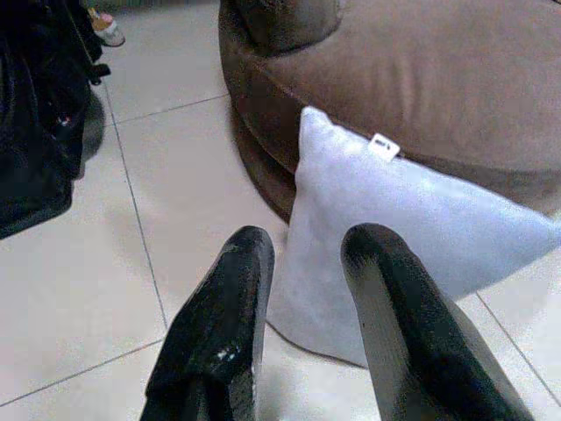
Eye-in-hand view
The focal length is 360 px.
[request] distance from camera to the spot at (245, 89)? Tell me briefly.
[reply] The depth is 554 mm.
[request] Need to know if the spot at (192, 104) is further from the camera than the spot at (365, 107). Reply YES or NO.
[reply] YES
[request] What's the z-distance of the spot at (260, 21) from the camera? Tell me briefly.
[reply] Somewhere near 449 mm.
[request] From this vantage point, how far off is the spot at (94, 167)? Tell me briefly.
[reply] It's roughly 830 mm from the lens.
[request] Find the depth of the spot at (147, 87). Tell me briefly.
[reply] 964 mm or so.
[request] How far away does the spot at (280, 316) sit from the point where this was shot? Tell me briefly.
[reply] Approximately 551 mm.
